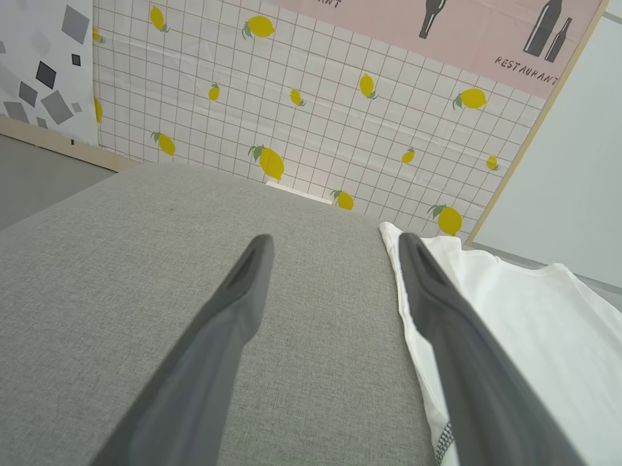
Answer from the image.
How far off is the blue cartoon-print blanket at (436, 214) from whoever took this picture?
I'd need a view that shows the blue cartoon-print blanket, and this one doesn't.
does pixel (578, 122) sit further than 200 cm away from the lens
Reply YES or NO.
NO.
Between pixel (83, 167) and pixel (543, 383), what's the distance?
133.6 cm.
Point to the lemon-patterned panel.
(311, 116)
